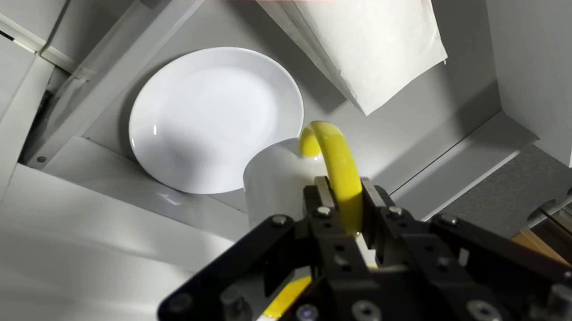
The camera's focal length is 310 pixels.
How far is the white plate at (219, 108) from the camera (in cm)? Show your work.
Actual size ≈ 18.0 cm
Opposite edges: (151, 174), (274, 60)
Apparent size = √((274 - 151)² + (174 - 60)²) = 168 px
Distance from the camera = focal length × actual size / apparent size = 310 × 18.0 / 168 = 33.2 cm
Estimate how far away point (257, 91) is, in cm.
33.6
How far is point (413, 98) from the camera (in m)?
0.441
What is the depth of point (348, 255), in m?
0.092
